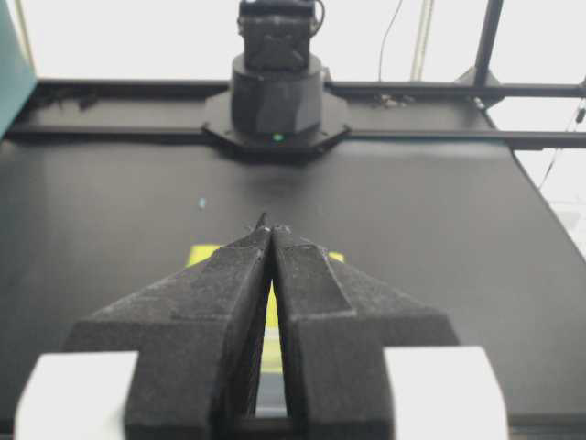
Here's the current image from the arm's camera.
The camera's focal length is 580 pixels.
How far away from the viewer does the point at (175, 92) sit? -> 934 millimeters
